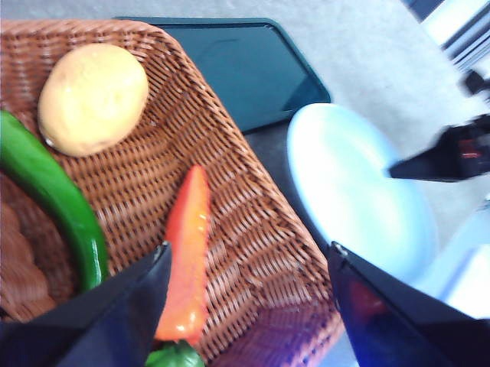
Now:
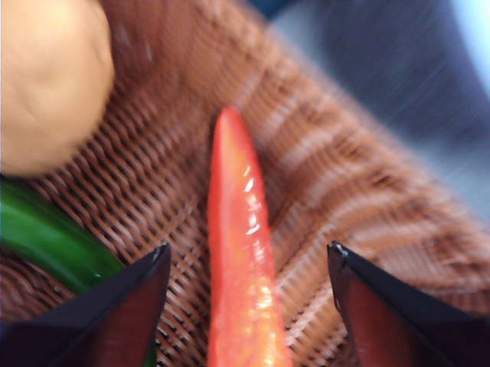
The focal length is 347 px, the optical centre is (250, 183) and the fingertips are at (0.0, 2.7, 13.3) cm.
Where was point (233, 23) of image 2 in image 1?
[223, 117]
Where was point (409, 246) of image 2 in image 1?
[285, 275]
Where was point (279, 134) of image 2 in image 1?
[229, 185]
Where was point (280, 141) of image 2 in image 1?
[228, 190]
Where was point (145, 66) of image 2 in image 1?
[150, 128]
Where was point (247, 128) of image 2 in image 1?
[208, 179]
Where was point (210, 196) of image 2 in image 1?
[173, 213]
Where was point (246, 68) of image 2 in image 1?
[222, 142]
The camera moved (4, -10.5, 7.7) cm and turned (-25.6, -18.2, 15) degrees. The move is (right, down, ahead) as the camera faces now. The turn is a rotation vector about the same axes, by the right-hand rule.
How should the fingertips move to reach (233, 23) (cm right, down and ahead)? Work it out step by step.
Match in image 1: (223, 117)
Lens distortion: small
Without the rotation = (223, 117) rotated by (25.6, 18.2, -15) degrees = (297, -79)
Shift in y = -79 - 23 = -102 px
Pixels from centre = -79 - 183 = -262 px
Depth = (focal length * move down - pixels from centre * move ahead) / shift = (347 * (-10.5) - (-262) * 7.7) / (-102) = (-3643.5 - (-2017.4)) / (-102) = -1626.1 / (-102) = 15.9 cm
Right of the camera = (x - centre x) * depth / focal length = (233 - 250) * 15.9 / 347 = -0.8 cm
Down from the camera = (y - centre y) * depth / focal length = (23 - 183) * 15.9 / 347 = -7.3 cm
From the fingertips = (right, down, depth) - fingertips = (-0.8, -7.3, 15.9) - (0.0, 2.7, 13.3) = (-0.8, -10.0, 2.6) cm
Would the fingertips close on that exact spot? no
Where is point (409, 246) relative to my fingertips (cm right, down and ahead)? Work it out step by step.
Match in image 1: (285, 275)
Lens distortion: small
Without the rotation = (285, 275) rotated by (25.6, 18.2, -15) degrees = (408, 90)
Shift in y = 90 - 246 = -156 px
Pixels from centre = 90 - 183 = -93 px
Depth = (focal length * move down - pixels from centre * move ahead) / shift = (347 * (-10.5) - (-93) * 7.7) / (-156) = (-3643.5 - (-716.1)) / (-156) = -2927.4 / (-156) = 18.8 cm
Right of the camera = (x - centre x) * depth / focal length = (409 - 250) * 18.8 / 347 = 8.6 cm
Down from the camera = (y - centre y) * depth / focal length = (246 - 183) * 18.8 / 347 = 3.4 cm
From the fingertips = (right, down, depth) - fingertips = (8.6, 3.4, 18.8) - (0.0, 2.7, 13.3) = (8.6, 0.7, 5.5) cm
Would the fingertips close on that exact spot? no
